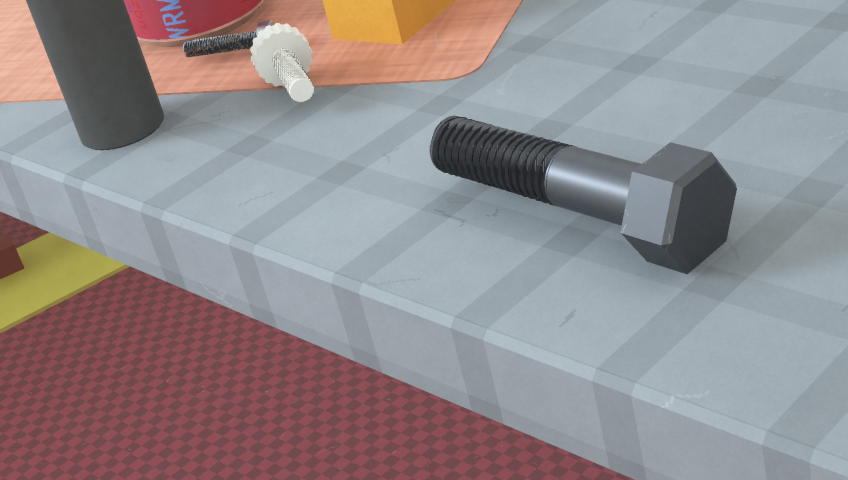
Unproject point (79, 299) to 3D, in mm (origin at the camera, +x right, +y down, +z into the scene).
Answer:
(-516, 89, 2151)

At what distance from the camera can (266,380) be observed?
6.125ft

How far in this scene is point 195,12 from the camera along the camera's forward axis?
510mm

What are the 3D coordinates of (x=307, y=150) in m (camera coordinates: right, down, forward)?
(-0.035, -0.027, 0.429)

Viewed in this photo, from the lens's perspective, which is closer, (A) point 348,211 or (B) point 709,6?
(A) point 348,211

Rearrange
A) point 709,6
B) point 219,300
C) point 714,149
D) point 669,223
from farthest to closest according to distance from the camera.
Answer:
point 709,6, point 219,300, point 714,149, point 669,223

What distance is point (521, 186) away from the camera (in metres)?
0.360

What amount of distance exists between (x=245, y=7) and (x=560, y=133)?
0.165 metres

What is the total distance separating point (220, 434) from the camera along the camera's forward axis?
179.0 centimetres

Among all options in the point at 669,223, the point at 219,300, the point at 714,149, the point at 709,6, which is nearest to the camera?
the point at 669,223

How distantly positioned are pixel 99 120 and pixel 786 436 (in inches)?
10.14

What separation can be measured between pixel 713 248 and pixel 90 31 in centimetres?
21.0

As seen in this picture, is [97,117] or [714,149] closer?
[714,149]

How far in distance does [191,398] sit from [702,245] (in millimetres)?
1596

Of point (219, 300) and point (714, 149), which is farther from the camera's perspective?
point (219, 300)

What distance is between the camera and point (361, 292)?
35.9cm

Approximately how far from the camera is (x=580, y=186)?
344 mm

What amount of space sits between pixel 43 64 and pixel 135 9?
4.7 centimetres

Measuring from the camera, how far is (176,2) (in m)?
0.508

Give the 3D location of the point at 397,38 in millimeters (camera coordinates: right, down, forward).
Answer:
(-9, -67, 478)

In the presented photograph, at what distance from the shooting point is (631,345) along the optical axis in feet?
1.031

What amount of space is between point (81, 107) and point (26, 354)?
5.499 feet

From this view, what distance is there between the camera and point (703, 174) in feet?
1.063
